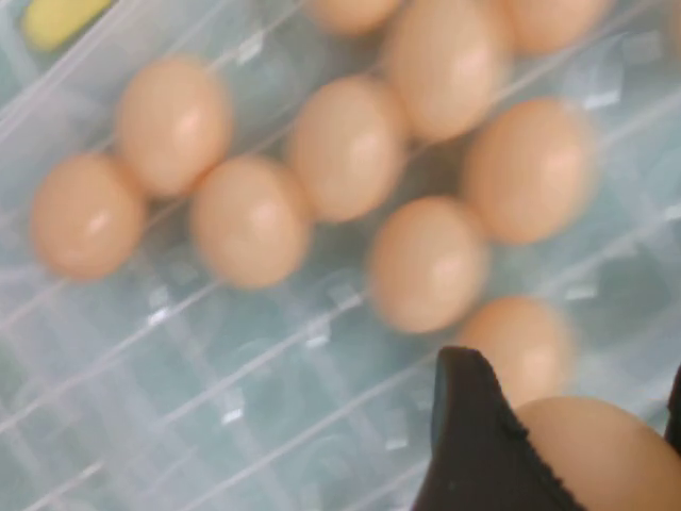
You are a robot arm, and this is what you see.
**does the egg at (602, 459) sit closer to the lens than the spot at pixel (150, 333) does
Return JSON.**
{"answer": true}

